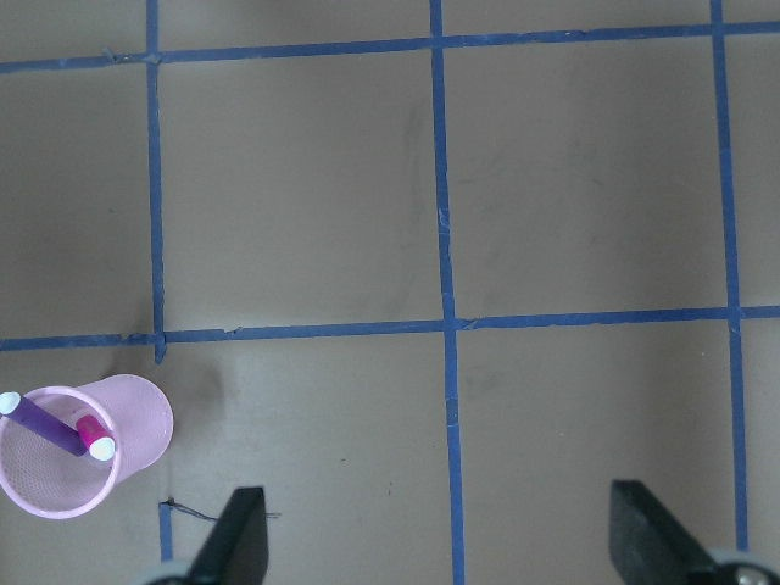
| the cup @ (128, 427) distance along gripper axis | 23 centimetres. |
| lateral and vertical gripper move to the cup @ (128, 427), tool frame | 20 centimetres left, then 6 centimetres down. |
